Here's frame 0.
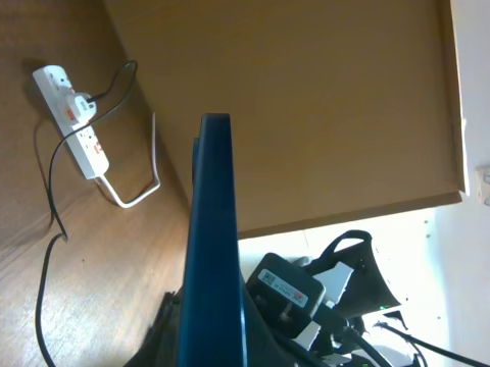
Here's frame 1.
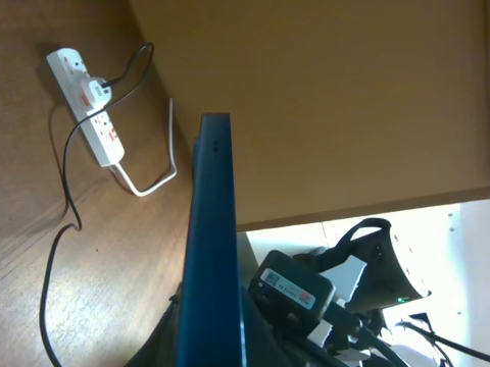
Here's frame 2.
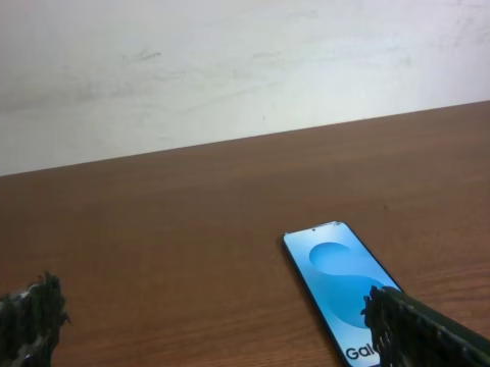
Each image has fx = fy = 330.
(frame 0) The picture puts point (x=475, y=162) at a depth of two thousand five hundred twenty-three millimetres.
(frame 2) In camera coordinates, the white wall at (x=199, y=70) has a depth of five hundred sixty-four millimetres.
